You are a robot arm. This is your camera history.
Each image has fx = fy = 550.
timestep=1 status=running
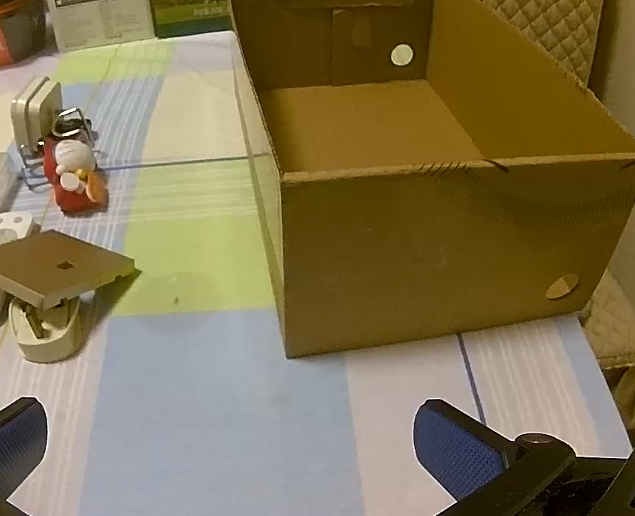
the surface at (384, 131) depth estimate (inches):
20.4
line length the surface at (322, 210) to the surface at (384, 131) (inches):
11.1
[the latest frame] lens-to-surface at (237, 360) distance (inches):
13.1
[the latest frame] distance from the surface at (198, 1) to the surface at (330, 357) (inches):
20.4
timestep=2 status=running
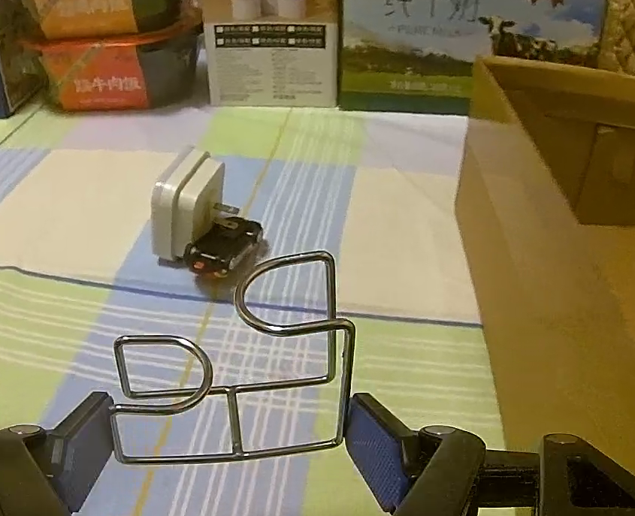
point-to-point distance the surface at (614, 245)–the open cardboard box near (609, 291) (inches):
10.7
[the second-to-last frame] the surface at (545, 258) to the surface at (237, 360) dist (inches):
7.6
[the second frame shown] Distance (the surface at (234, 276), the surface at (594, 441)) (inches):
10.0
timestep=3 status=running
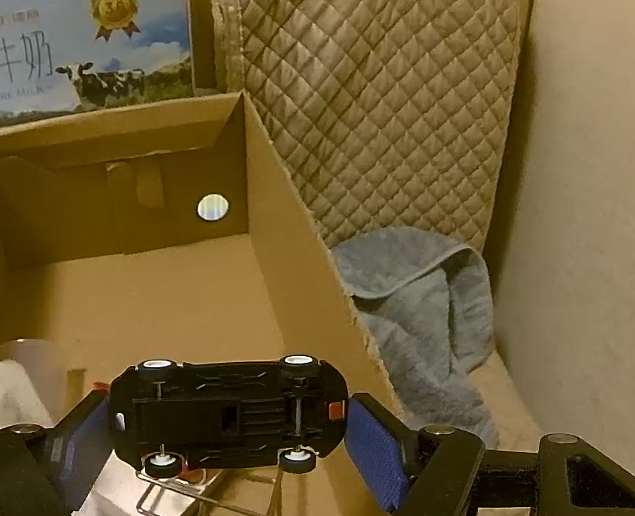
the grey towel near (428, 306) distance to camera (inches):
29.6
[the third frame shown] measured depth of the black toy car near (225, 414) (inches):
5.3
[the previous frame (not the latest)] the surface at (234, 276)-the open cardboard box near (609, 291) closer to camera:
open cardboard box near (609, 291)
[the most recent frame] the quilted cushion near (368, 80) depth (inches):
27.6
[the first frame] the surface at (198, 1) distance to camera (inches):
25.6
